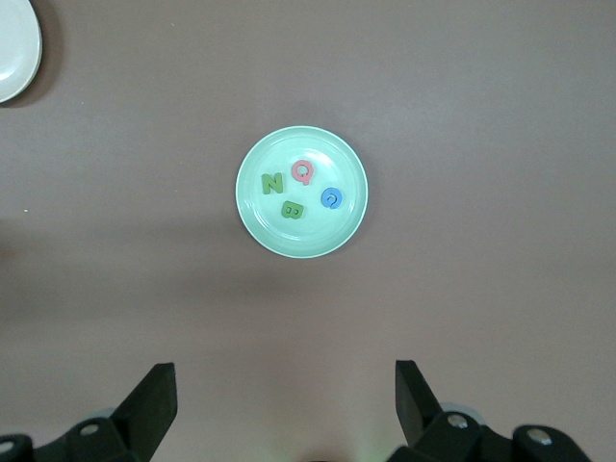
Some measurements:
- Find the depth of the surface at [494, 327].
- I'd say 61.0 centimeters.
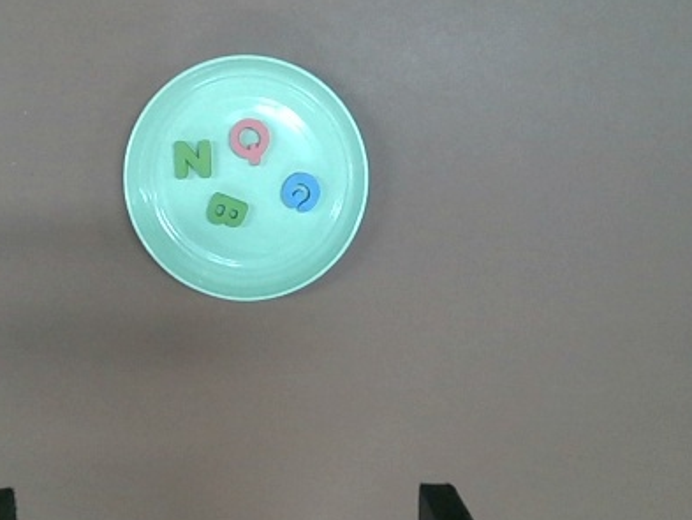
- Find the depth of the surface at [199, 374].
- I'd say 59.8 centimeters.
